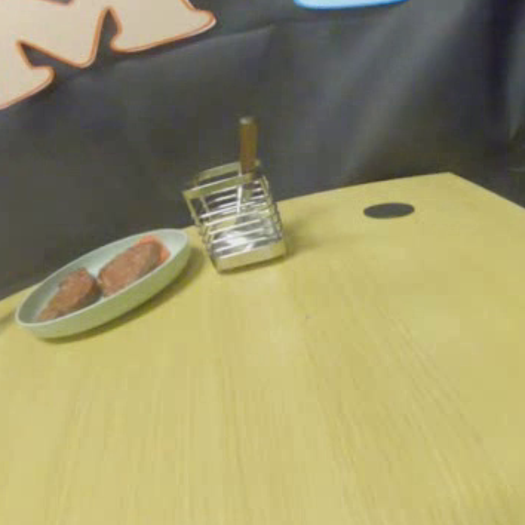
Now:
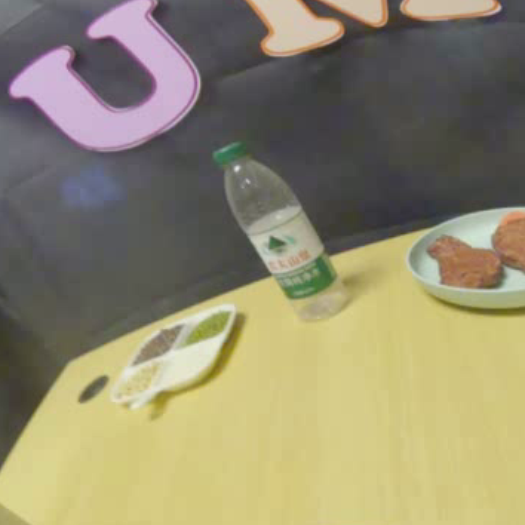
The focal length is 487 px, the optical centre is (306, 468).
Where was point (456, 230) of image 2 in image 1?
[90, 262]
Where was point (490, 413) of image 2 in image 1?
out of view
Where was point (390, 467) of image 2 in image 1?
out of view
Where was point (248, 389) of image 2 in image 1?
out of view
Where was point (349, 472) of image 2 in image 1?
out of view
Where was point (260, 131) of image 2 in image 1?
out of view
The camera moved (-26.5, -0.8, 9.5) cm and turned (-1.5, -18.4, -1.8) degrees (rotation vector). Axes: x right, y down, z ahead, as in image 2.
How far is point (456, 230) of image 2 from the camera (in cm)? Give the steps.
Same point in image 1: (90, 262)
Lens distortion: too large to triangulate
Depth: about 49.6 cm
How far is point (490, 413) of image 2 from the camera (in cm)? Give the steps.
Same point in image 1: out of view, so can't triangulate
Depth: about 31.7 cm
